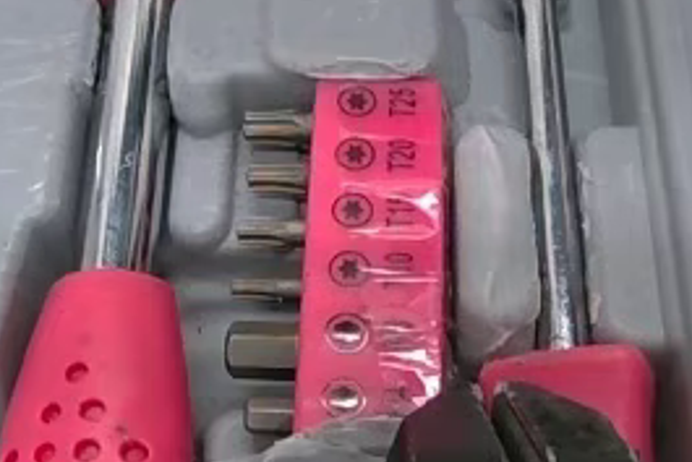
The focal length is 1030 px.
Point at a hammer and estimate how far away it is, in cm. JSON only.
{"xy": [110, 447], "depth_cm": 10.5}
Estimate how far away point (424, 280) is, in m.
0.115
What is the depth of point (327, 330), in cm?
11.2
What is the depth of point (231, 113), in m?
0.130
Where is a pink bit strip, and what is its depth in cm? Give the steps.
Pixel: (366, 238)
Endpoints: (304, 254), (447, 254)
Apparent size = 447 - 304 = 143 px
Actual size ≈ 1.6 cm
Depth = focal length × actual size / apparent size = 1030 × 1.6 / 143 = 11.5 cm
